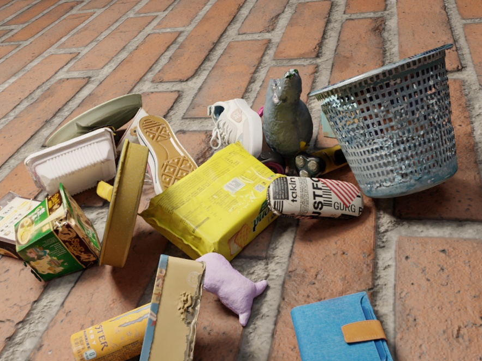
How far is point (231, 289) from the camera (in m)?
0.685
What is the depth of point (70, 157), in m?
0.952
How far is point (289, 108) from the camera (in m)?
0.891
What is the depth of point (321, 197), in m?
0.765
